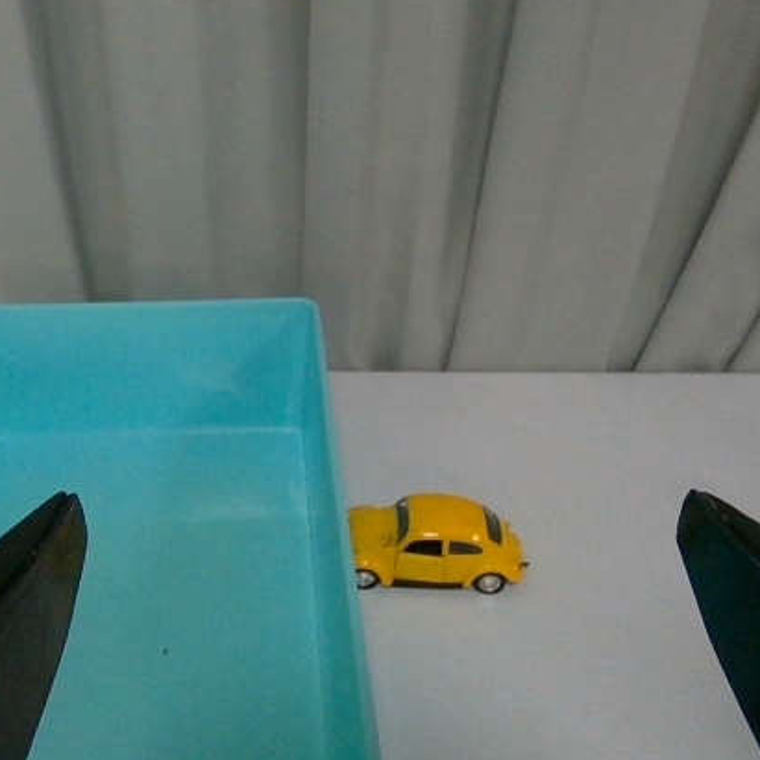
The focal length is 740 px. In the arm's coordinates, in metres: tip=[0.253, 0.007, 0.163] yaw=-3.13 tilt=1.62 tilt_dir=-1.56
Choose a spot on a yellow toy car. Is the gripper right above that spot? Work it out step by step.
Yellow toy car: pixel (446, 540)
Where the gripper would land: below the picture
Offset right in the picture ≈ 0.071 m
Offset up in the picture ≈ 0.217 m
Picture right, in the arm's axes = (cos(yaw), sin(yaw)) = (cos(-3.13), sin(-3.13)) = (-1.000, -0.012)
Picture up, in the arm's axes = (-sin(yaw), cos(yaw)) = (0.012, -1.000)
Move = offset right × picture right + offset up × picture up = 0.071 × (-1.000, -0.012) + 0.217 × (0.012, -1.000) = (-0.068, -0.218) m
New position = tip + move = (0.253, 0.007) + (-0.068, -0.218) = (0.185, -0.211) m
Distance to move = √((-0.068)² + (-0.218)²) = 0.228 m
Lined up (within 0.02 m)? 0.228 ≥ 0.02, so no
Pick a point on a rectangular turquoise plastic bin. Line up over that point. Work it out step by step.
Rectangular turquoise plastic bin: pixel (213, 661)
Where the gripper would land: below the picture
Offset right in the picture ≈ -0.048 m
Offset up in the picture ≈ 0.169 m
Picture right, in the arm's axes = (cos(yaw), sin(yaw)) = (cos(-3.13), sin(-3.13)) = (-1.000, -0.012)
Picture up, in the arm's axes = (-sin(yaw), cos(yaw)) = (0.012, -1.000)
Move = offset right × picture right + offset up × picture up = -0.048 × (-1.000, -0.012) + 0.169 × (0.012, -1.000) = (0.050, -0.168) m
New position = tip + move = (0.253, 0.007) + (0.050, -0.168) = (0.303, -0.161) m
Distance to move = √(0.050² + (-0.168)²) = 0.175 m
Already lined up (within 0.02 m)? 0.175 ≥ 0.02, so no
